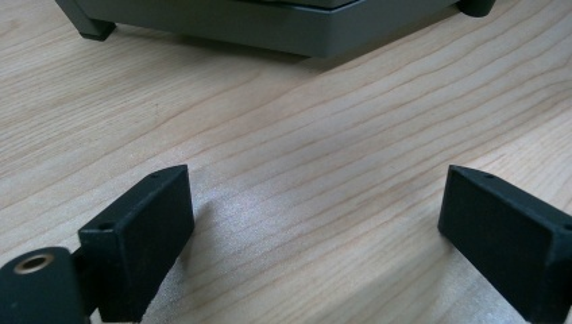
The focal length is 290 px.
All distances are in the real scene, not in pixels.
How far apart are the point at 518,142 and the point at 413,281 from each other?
9.0cm

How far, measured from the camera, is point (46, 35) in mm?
162

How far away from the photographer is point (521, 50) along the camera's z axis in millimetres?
168

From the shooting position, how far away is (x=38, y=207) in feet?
0.38

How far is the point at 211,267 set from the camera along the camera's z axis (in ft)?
0.36

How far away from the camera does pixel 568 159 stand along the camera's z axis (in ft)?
0.46

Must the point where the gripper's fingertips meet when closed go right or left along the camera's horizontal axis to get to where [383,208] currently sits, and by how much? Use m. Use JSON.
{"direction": "right", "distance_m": 0.033}

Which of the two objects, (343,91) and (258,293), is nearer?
(258,293)

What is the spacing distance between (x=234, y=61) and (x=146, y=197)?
0.11m

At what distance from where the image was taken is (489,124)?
0.14 meters

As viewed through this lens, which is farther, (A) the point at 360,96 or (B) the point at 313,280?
(A) the point at 360,96

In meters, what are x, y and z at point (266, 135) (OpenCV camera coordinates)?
(-0.009, -0.013, 0.139)

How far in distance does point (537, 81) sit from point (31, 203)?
249 mm

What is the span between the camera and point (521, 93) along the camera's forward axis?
15.4cm

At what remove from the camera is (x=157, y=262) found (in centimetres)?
7.6

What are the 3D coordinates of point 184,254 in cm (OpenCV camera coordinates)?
(-3.9, 3.5, 11.1)

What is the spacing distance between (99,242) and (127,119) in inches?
3.63

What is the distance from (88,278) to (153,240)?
0.050 feet

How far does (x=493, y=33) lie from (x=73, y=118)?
233mm

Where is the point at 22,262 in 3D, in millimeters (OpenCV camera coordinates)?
(-55, 21, 61)

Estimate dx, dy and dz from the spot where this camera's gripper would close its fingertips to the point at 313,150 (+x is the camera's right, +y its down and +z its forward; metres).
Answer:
(0.003, -0.013, 0.024)

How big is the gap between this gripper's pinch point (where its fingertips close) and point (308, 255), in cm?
2.9

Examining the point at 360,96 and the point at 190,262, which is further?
the point at 360,96

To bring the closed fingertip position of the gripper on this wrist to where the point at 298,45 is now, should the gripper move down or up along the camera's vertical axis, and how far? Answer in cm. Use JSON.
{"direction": "up", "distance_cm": 6.3}

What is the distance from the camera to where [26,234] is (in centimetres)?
11.0
